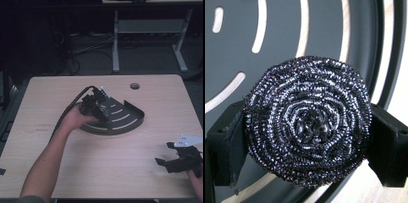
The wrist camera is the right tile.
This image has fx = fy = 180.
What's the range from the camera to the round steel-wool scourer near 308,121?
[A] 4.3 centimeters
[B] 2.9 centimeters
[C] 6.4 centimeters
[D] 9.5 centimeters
[C]
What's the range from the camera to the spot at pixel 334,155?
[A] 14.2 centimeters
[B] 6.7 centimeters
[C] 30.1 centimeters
[B]
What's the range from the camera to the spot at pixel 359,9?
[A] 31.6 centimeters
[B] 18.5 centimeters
[B]
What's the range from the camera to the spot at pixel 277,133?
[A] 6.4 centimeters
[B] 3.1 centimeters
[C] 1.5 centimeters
[A]
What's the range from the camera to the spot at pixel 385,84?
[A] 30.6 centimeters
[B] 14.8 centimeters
[B]
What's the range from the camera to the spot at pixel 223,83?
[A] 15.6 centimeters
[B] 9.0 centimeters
[A]
